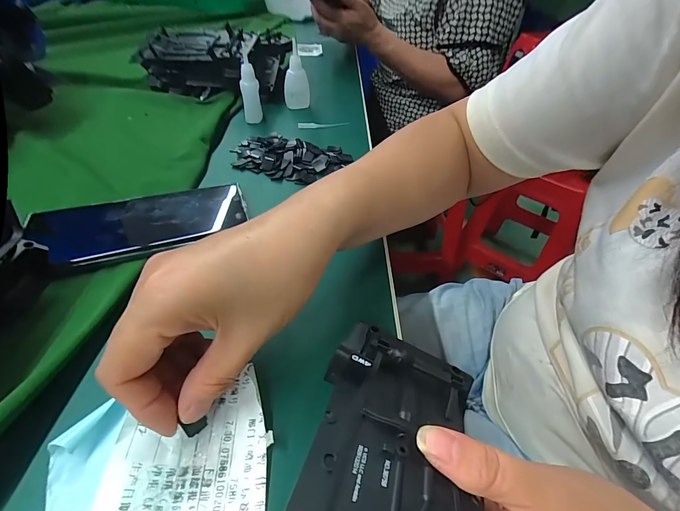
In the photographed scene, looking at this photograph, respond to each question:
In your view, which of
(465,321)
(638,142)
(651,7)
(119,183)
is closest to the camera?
(651,7)

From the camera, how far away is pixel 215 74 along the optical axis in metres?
0.463

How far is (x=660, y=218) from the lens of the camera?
0.584ft

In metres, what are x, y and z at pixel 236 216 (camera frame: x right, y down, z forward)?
(-0.084, -0.032, 0.270)

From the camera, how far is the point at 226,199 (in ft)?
0.903

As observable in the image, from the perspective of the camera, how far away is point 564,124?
0.205 metres

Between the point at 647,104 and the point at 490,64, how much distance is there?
55.7 cm

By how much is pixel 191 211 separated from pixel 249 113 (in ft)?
0.714

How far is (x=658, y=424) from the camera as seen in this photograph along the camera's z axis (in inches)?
6.81

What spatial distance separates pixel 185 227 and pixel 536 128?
0.256 metres

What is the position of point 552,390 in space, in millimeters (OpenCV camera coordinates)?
(169, 107, 265)

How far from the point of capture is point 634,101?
0.588 ft

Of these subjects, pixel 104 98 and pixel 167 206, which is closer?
pixel 167 206

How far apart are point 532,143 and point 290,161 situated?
0.218m

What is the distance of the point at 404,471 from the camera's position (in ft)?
0.410

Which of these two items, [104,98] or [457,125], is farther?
[104,98]

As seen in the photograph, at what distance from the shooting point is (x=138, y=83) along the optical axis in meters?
0.487

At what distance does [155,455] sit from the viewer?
151mm

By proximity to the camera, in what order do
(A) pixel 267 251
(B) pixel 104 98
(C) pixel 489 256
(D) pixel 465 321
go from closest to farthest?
(A) pixel 267 251 < (D) pixel 465 321 < (B) pixel 104 98 < (C) pixel 489 256

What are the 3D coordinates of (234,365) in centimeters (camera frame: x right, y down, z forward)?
(-4.6, 4.7, 14.4)

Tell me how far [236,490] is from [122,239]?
186 mm

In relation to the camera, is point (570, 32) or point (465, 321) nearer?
point (570, 32)

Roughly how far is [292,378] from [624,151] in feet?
0.793
